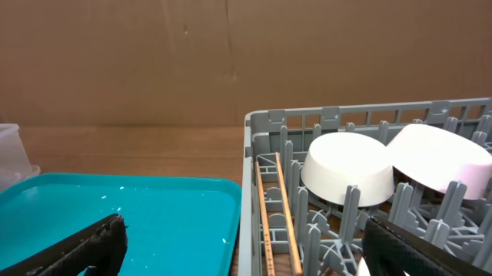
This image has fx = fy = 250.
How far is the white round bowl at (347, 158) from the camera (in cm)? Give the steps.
Actual size ≈ 10.3 cm
Edges: (302, 169), (391, 169)
Size in the image = 391 - 302 = 89 px
Depth = focal length · actual size / size in the image = 250 · 10.3 / 89 = 28.9 cm
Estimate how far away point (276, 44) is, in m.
0.539
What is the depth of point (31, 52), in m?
0.650
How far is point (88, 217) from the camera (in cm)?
36.5
